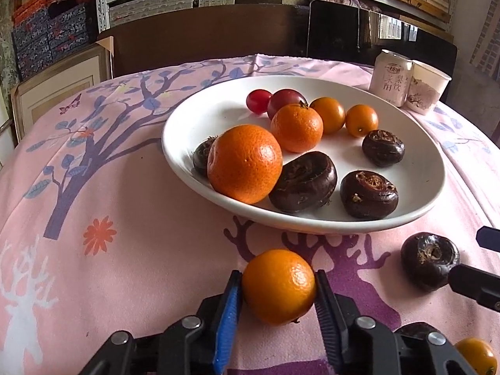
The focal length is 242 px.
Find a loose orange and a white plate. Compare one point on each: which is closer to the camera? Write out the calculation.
Loose orange: at (279, 285), depth ≈ 10.1 cm
White plate: at (211, 118), depth ≈ 22.8 cm
Depths: 10.1 < 22.8
Closer to the camera: loose orange
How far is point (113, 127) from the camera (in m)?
0.238
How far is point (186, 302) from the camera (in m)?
0.122
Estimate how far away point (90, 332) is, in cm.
9.9
